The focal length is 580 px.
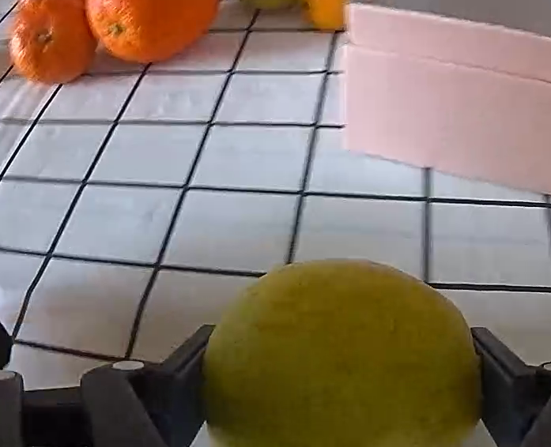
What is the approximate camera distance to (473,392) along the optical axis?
0.108 metres

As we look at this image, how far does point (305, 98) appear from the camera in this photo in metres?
0.263

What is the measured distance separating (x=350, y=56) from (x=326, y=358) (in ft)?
0.419

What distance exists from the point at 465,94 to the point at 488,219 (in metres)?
0.047

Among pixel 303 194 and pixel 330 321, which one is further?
pixel 303 194

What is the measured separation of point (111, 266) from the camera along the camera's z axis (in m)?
0.212

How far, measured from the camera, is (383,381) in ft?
0.335

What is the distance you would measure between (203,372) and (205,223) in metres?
0.109

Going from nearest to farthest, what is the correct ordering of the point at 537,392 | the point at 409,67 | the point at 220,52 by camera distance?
the point at 537,392, the point at 409,67, the point at 220,52

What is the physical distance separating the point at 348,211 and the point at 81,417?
0.146 metres

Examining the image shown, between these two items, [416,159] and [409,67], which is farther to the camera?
[416,159]

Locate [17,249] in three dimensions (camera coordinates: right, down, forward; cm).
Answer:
(-10.5, 1.1, 22.3)

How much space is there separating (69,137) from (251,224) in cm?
10.9

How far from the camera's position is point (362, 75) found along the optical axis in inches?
8.02

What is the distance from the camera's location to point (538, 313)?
0.177 meters

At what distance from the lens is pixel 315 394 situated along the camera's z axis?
102 millimetres

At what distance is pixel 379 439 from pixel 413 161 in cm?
14.4

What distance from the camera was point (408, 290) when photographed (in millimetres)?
113

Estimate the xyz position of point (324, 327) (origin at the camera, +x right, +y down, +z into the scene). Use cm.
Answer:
(0.9, 1.9, 10.7)

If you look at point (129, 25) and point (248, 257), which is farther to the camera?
point (129, 25)

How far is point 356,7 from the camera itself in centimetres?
18.6

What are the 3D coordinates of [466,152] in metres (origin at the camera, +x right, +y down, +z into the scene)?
(0.071, -0.027, 0.210)

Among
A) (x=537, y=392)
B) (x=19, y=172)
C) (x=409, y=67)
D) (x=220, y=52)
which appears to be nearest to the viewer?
(x=537, y=392)
